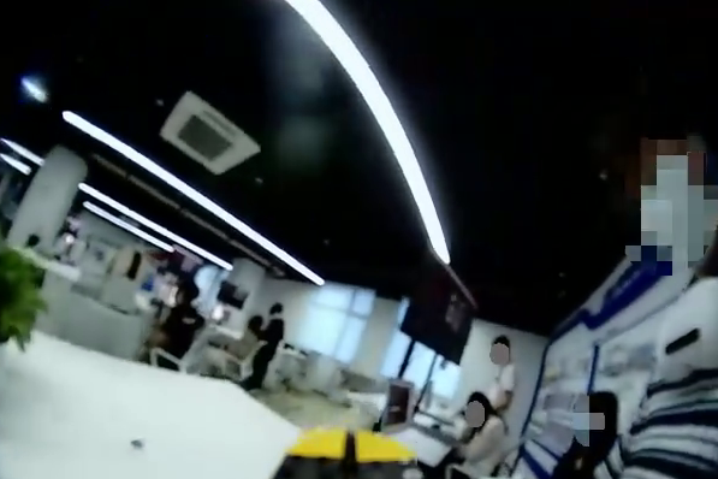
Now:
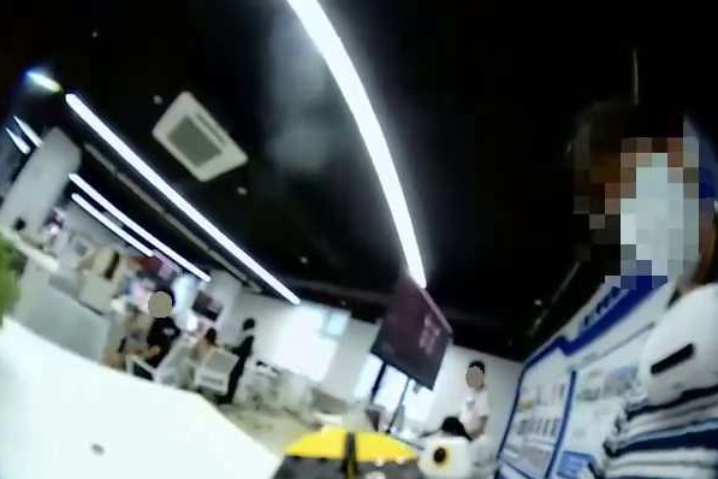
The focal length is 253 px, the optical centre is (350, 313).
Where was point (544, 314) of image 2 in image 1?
[568, 287]
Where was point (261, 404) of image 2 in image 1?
[291, 387]
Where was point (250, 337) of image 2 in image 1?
[278, 322]
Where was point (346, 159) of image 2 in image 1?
[362, 143]
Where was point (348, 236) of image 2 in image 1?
[368, 216]
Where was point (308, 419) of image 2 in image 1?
[337, 399]
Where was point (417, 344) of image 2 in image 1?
[444, 321]
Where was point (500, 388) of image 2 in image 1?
[526, 362]
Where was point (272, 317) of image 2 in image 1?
[298, 299]
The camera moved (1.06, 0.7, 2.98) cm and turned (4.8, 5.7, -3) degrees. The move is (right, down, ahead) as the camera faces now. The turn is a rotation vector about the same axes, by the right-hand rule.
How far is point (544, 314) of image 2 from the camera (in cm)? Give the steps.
In image 1: (568, 287)
Lens distortion: too large to triangulate
Depth ≈ 283.2 cm
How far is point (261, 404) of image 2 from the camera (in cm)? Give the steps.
In image 1: (291, 387)
Lens distortion: too large to triangulate
Depth ≈ 372.6 cm
